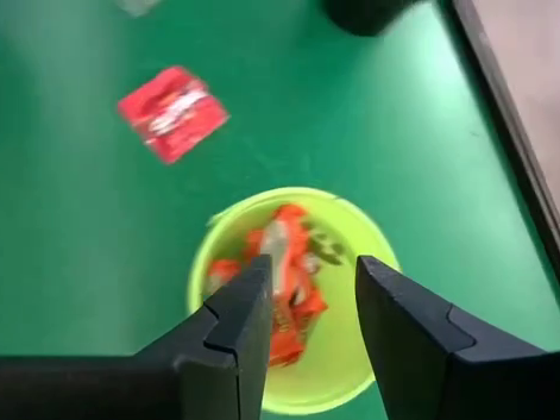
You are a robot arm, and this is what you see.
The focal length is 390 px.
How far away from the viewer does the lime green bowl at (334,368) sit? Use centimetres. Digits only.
28.2
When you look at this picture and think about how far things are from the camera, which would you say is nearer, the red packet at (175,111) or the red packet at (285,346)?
red packet at (285,346)
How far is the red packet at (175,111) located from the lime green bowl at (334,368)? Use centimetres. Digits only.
27.0
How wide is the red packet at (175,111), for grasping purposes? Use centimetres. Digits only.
7.9
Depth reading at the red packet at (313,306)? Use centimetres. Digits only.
34.5
